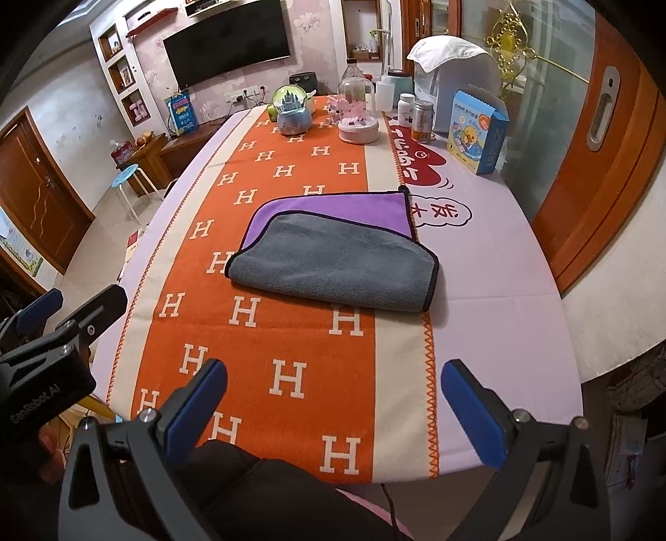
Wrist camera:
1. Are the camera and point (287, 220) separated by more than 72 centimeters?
No
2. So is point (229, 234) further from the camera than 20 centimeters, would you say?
Yes
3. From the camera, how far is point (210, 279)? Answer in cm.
39.2 centimeters
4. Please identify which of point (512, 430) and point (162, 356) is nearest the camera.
Point (512, 430)
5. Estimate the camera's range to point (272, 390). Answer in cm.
29.1 centimeters
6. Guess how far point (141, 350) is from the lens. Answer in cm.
33.2 centimeters
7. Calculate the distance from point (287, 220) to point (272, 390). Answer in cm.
27.9 centimeters
